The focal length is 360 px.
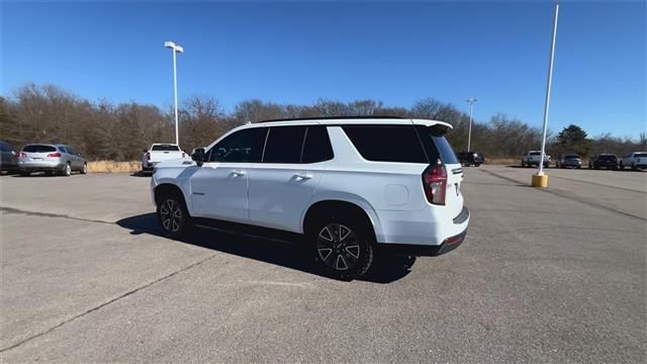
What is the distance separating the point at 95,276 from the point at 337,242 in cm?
303

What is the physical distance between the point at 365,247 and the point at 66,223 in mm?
6552

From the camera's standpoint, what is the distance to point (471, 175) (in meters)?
27.0

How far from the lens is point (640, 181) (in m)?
24.4

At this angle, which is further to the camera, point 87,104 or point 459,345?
point 87,104

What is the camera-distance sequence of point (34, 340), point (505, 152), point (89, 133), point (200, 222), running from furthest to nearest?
point (505, 152) > point (89, 133) > point (200, 222) > point (34, 340)

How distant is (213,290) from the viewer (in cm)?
414

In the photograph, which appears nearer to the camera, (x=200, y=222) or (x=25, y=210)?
(x=200, y=222)

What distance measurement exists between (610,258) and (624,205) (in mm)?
8073

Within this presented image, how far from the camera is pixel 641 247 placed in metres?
6.43

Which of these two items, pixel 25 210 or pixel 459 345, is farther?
pixel 25 210

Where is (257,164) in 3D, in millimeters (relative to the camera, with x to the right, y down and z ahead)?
(-950, -254, 5203)

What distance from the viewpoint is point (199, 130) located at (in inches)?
1325

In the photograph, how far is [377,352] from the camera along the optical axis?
9.71ft

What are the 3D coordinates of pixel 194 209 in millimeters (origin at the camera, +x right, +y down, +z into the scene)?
(-2110, 455, 5934)

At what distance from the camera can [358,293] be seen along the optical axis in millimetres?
4105

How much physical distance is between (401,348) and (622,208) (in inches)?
462

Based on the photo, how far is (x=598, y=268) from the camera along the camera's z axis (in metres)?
5.17

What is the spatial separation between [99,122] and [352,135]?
4257 cm

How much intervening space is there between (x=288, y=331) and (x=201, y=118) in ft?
110

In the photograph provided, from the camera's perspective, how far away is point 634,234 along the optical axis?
7480 mm

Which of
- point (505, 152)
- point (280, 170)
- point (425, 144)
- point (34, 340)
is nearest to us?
point (34, 340)

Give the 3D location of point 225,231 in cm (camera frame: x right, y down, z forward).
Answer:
(-149, 75, 554)
